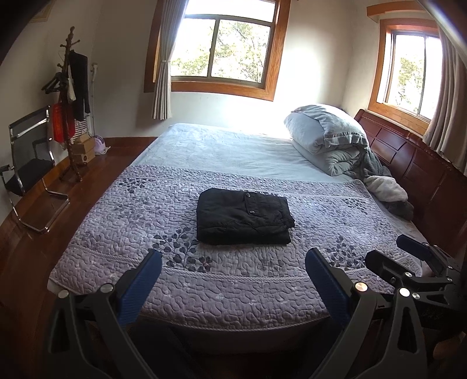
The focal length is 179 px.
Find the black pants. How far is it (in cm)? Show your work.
Pixel: (244, 217)
Edges: (196, 216), (292, 216)
Size in the image = 292 - 196 = 96 px
True size ≈ 34.0 cm
Distance from the camera = focal length * true size / size in the image = 179 * 34.0 / 96 = 63.4 cm
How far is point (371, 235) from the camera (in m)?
0.66
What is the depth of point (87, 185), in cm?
143.3
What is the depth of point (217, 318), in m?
0.36
